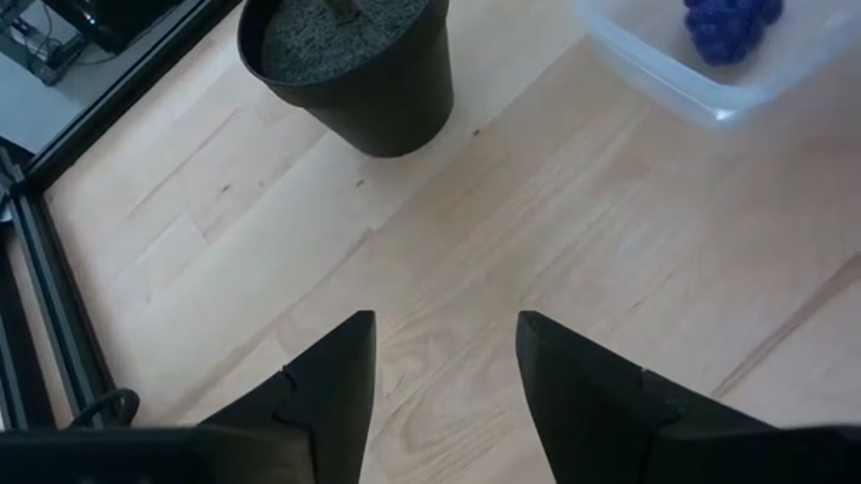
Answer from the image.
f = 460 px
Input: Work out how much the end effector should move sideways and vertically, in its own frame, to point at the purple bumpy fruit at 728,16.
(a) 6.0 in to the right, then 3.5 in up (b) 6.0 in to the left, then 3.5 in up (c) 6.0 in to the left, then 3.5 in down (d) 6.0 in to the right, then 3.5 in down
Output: (a) 6.0 in to the right, then 3.5 in up
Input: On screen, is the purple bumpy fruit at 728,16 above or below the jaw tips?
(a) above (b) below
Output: (a) above
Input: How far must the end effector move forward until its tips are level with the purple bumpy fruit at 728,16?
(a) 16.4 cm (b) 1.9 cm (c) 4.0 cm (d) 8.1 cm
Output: (a) 16.4 cm
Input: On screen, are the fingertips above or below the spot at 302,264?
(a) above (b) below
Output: (b) below
